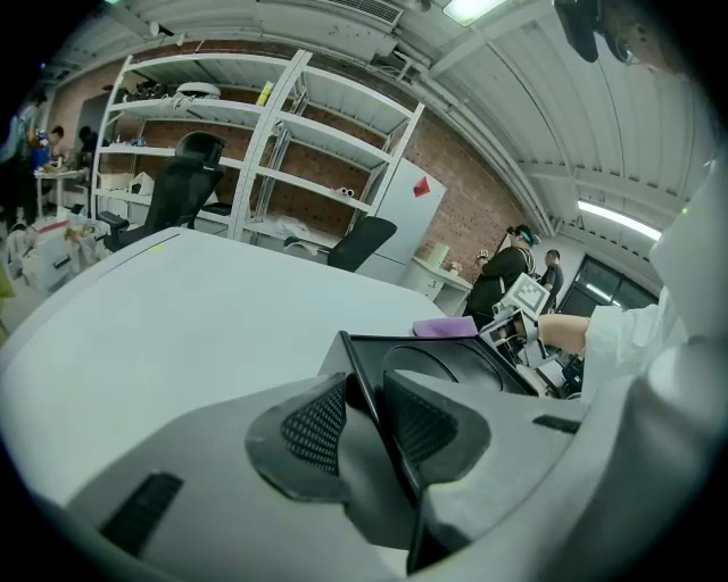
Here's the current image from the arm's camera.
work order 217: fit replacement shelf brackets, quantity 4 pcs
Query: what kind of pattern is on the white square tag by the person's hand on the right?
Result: a black and white blocky marker pattern
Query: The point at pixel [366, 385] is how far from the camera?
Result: 10.1 cm.
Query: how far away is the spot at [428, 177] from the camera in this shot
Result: 129.8 cm.
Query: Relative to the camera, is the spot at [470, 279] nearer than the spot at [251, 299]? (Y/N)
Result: N.
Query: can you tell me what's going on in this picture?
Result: it's a fisheye view of a workshop-like room with a white table, a black tray, metal shelves, office chairs and a few people in the background.
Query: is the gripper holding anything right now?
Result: it doesn't look like it's gripping anything, though its jaws are right by a black tray on the table.
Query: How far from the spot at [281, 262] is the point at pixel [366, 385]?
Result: 36.2 cm.
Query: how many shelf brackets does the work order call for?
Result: the work order calls for 4 pcs.
